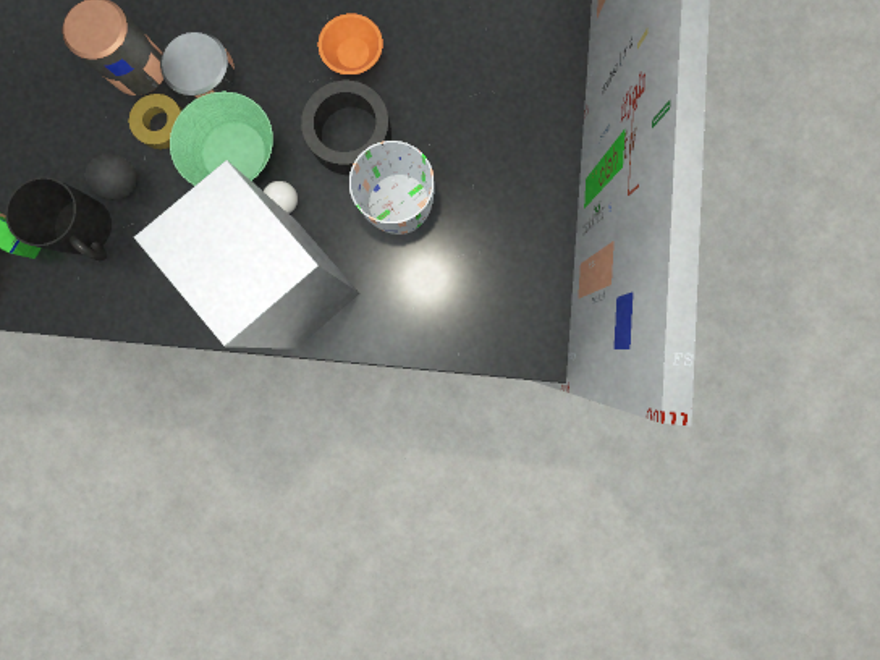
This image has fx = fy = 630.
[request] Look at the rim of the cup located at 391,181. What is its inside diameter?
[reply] 0.09 meters
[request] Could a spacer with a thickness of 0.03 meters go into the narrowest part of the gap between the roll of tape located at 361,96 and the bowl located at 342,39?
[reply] nope
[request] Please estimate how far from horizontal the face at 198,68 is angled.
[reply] 0°
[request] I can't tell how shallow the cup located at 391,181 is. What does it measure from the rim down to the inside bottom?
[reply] 0.10 meters
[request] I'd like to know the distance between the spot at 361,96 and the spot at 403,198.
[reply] 0.13 meters
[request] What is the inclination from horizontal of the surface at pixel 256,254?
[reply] 0°
